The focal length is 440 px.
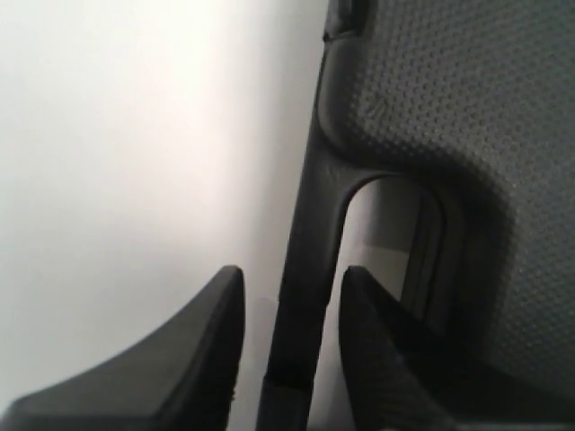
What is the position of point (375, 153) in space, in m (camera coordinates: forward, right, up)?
(0.095, 0.019, 0.009)

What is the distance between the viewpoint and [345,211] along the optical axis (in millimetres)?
110

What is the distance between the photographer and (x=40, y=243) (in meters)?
0.148

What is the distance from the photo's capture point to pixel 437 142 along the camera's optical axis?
0.092 metres

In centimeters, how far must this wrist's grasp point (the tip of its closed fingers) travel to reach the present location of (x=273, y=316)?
2.9

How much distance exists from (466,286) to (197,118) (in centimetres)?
9.1

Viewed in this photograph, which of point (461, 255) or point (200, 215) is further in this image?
point (200, 215)

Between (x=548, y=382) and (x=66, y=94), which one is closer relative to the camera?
(x=548, y=382)

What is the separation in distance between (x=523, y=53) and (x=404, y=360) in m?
0.064

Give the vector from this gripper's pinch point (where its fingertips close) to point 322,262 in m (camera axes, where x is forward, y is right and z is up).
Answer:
(-0.009, 0.007, 0.017)

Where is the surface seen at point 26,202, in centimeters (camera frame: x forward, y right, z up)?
(14.7, -8.5, -0.2)

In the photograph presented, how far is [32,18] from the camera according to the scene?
0.453 ft

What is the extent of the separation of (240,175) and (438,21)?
2.96 inches

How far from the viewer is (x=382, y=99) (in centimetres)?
9.1

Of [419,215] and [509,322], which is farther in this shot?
[419,215]

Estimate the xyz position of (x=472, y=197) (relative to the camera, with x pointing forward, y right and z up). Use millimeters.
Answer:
(96, 40, 0)

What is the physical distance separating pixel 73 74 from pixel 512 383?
14.1 cm

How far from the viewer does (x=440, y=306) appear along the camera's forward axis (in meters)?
0.107

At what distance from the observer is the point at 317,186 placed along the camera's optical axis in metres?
0.108

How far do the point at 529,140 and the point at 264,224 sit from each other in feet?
0.262

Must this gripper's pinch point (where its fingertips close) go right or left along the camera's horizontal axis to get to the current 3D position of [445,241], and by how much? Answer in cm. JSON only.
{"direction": "right", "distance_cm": 3.7}

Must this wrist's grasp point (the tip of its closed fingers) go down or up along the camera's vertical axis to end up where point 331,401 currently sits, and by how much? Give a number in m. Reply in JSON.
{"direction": "down", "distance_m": 0.036}

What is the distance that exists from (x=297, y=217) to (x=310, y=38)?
5.9 centimetres

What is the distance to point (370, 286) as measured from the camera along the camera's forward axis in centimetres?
10.2

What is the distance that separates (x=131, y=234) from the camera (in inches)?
5.76
